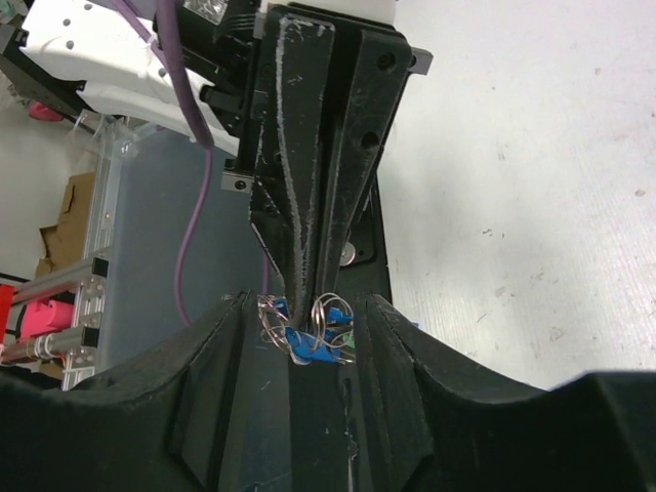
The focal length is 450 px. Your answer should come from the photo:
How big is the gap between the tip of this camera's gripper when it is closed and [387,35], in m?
0.112

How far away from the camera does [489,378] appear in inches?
3.05

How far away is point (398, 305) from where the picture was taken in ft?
1.551

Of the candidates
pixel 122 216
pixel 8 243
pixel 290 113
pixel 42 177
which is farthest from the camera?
pixel 42 177

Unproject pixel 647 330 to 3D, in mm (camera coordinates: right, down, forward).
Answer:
(255, 68, 360)

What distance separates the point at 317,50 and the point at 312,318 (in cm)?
10.5

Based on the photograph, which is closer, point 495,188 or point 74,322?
point 495,188

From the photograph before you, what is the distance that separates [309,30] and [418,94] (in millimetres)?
407

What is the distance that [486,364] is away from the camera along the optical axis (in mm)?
412

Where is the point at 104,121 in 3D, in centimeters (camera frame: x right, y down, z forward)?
(-40.8, -22.7, 79.2)

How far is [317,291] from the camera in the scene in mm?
180

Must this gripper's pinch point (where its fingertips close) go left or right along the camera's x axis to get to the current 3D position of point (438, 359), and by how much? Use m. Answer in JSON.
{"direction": "right", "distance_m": 0.029}

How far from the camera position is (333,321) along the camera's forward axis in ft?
0.606

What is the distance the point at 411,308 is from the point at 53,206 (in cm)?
245.3

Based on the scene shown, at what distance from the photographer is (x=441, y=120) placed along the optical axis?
518 millimetres

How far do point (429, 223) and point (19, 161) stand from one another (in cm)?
248.3

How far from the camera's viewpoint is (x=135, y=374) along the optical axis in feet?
0.249

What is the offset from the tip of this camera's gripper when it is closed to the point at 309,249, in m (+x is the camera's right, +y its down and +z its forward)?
(0.000, -0.017, 0.030)

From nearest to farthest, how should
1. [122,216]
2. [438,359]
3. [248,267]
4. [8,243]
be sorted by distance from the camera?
1. [438,359]
2. [248,267]
3. [122,216]
4. [8,243]

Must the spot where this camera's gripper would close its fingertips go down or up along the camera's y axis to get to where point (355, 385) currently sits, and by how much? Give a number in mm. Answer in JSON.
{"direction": "down", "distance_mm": 127}

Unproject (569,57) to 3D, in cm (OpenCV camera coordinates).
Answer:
(24.9, -19.4, 46.3)

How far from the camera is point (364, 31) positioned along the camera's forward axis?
0.173 metres

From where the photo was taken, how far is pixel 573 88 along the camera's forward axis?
45.2 cm

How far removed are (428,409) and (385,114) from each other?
0.478 ft

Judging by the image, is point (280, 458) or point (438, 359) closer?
point (438, 359)

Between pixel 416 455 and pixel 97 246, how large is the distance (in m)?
0.833
